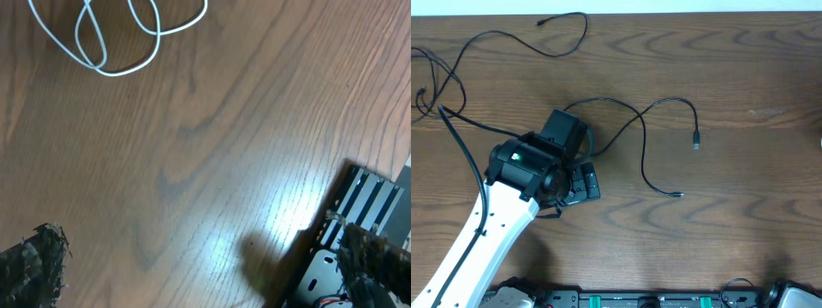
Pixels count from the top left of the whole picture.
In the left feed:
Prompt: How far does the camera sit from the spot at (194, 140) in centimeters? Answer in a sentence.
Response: I'd estimate 33.4 centimetres.

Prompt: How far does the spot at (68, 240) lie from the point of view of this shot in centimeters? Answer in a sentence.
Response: The depth is 34.3 centimetres.

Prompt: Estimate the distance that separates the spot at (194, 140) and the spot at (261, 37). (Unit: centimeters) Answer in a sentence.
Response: The distance is about 14.3 centimetres.

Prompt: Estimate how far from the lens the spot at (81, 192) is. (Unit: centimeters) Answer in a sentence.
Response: That's 33.6 centimetres.

